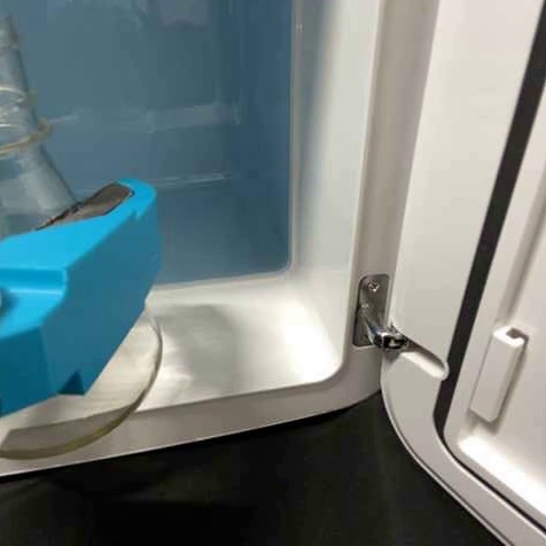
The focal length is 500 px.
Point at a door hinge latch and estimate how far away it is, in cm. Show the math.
Pixel: (371, 328)
Endpoints: (380, 274), (380, 348)
Size in pixels = 348 − 274 = 74 px
Physical size ≈ 2.7 cm
Distance from the camera = focal length × physical size / size in pixels = 500 × 2.7 / 74 = 18.2 cm
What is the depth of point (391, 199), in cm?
16.7
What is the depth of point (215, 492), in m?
0.200
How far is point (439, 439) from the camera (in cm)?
18.4
